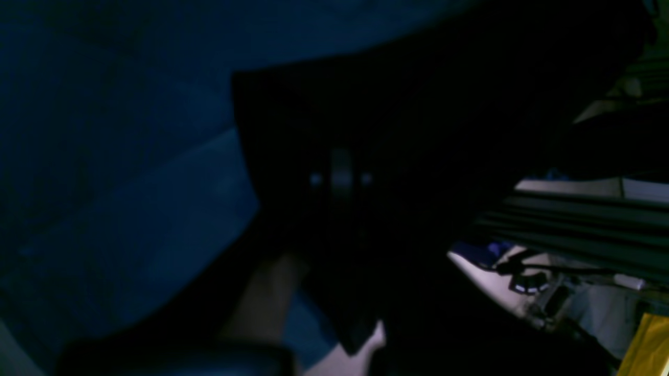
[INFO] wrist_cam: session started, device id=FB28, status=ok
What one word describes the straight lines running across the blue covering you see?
Creases
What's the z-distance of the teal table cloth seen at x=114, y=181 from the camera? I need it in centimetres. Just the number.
14.8
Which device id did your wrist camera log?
The logged device id is FB28.
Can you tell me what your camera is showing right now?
A large black shape lies across a creased blue covering in dim light, with a paler, cluttered area beyond it on the right.
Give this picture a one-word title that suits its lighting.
Gloom
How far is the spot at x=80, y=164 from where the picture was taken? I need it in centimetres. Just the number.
14.0
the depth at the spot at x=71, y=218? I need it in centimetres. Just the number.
14.1
